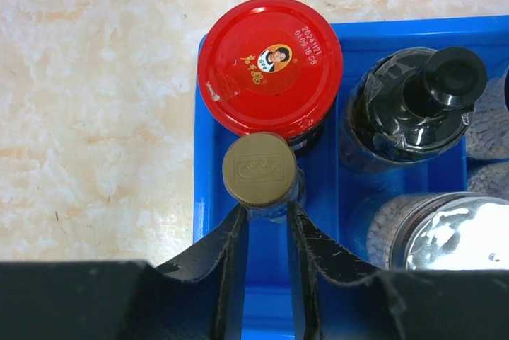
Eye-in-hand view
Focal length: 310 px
1. Is the blue tray @ (496,35) inside 0.09 m of the manipulator's finger tips? Return a boolean.
False
2. How far laterally do the gripper fingers have to travel to be aligned with the red-capped jar @ (269,60) (m)?
0.001 m to the right.
